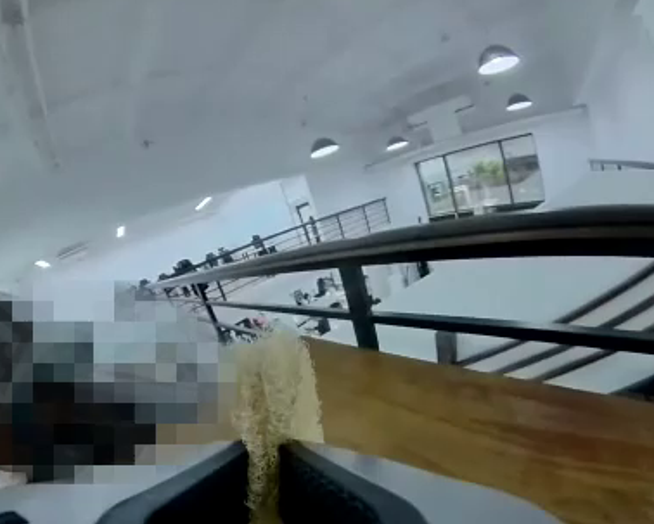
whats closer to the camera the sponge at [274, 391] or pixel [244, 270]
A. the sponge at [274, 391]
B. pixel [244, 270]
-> A
